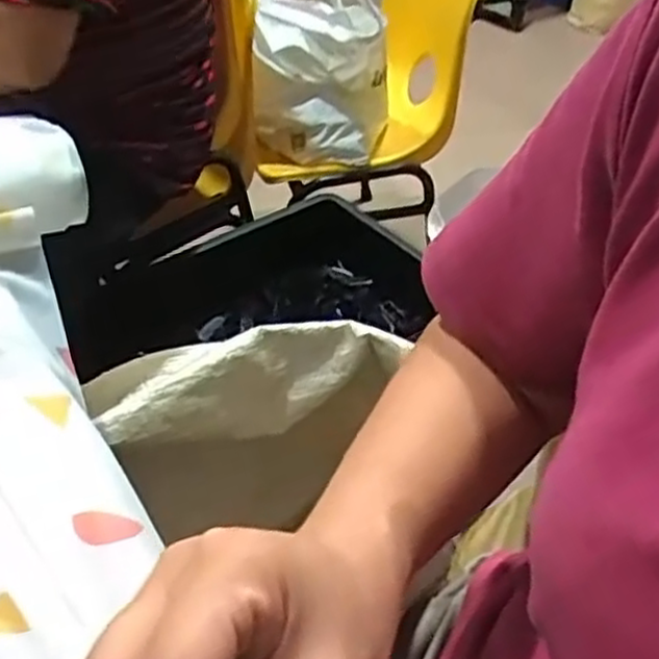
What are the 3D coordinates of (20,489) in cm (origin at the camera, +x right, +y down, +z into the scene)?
(-17.3, 9.0, 43.3)

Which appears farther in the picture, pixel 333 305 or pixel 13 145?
pixel 333 305

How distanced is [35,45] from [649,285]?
0.63 meters

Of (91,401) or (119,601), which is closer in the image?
(119,601)

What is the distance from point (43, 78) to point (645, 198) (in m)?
0.64

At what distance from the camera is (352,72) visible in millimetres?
1145

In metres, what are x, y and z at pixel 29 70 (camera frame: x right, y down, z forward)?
(-0.281, -0.243, 0.718)

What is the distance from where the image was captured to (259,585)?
20.8 centimetres

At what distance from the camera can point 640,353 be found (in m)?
0.25

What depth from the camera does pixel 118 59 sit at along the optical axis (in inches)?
31.19

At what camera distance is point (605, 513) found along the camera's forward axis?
0.767 ft

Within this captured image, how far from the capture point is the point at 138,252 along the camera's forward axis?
103.2 cm

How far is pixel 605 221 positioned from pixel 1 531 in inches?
13.26

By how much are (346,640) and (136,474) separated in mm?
581

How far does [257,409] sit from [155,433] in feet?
0.28

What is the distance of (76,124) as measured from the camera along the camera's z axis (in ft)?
2.65

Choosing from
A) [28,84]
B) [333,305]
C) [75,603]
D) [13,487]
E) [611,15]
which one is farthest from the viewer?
[611,15]

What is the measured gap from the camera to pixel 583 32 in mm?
2310

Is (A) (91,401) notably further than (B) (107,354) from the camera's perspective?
No

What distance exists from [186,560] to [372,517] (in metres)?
0.08

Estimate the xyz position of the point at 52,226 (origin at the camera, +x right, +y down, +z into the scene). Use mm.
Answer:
(-218, -81, 606)

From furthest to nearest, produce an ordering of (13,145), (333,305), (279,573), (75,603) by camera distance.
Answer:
(333,305) → (13,145) → (75,603) → (279,573)

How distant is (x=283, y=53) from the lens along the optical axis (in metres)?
1.12
